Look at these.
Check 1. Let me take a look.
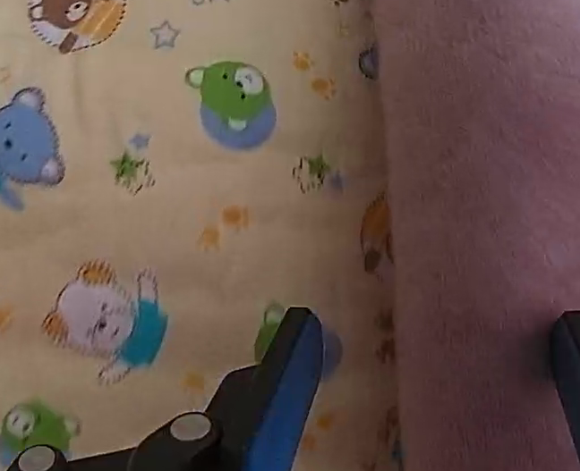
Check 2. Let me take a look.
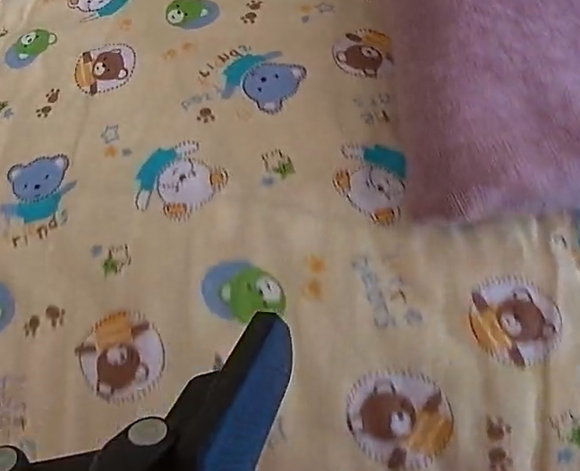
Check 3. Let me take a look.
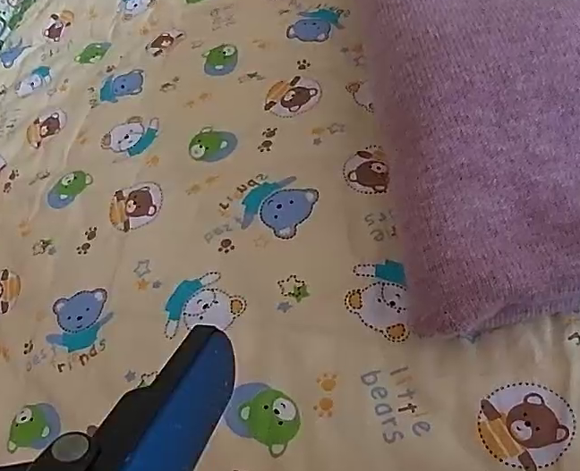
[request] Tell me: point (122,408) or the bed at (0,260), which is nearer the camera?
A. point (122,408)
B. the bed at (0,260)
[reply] A
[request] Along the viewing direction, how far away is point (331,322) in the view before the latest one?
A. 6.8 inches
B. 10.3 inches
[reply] A
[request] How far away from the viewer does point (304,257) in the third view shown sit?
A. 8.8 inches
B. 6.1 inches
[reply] A
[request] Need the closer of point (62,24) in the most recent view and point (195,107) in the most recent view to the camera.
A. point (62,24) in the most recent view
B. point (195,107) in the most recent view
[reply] B
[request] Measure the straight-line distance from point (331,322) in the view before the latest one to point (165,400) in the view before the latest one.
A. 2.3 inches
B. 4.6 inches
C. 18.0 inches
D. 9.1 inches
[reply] A
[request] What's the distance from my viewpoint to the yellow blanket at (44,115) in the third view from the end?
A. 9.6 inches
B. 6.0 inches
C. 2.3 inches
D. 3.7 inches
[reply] B
